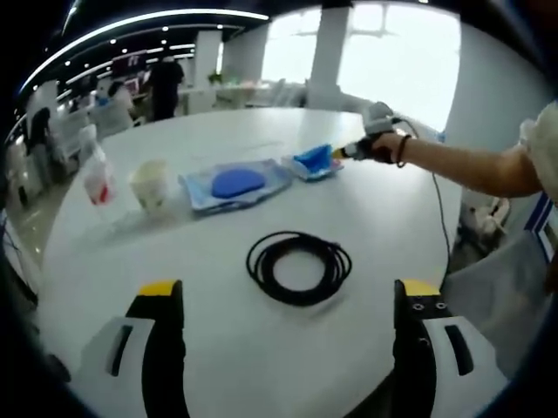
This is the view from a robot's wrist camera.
From the viewpoint of this photo, the blue disc at x=235, y=184 is 33 cm away.
The straight-line distance between the spot at x=255, y=105 and the blue disc at x=235, y=184 is 271 cm.
The distance of the spot at x=382, y=64 from the spot at x=283, y=189 is about 259 cm.
